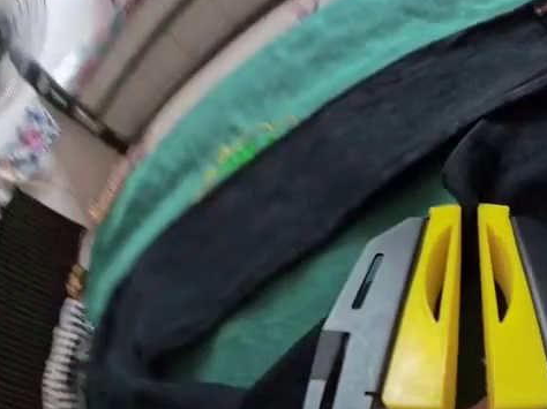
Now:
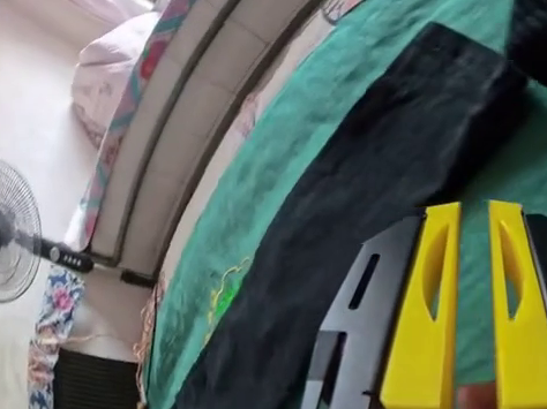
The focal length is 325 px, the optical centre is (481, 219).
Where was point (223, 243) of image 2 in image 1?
[255, 102]
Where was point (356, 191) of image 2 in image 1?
[461, 72]
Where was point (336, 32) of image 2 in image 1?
out of view
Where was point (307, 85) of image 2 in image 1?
out of view
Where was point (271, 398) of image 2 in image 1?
[283, 251]
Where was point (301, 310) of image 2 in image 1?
[363, 162]
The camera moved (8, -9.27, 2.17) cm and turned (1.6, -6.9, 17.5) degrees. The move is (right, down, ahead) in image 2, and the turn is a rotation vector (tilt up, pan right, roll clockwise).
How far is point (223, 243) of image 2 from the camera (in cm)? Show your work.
Match in image 1: (255, 102)
Lens distortion: too large to triangulate
Depth ≈ 39.7 cm
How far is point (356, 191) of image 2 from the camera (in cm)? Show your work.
Match in image 1: (461, 72)
Lens distortion: too large to triangulate
Depth ≈ 25.4 cm
